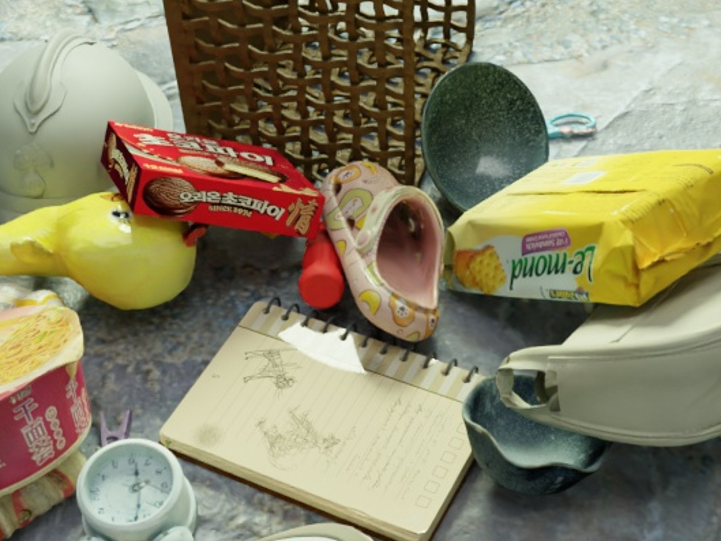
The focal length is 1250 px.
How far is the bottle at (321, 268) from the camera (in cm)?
104.2
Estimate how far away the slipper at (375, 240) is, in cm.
101.0
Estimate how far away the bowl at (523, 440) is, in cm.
89.4
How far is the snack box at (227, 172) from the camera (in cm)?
103.1
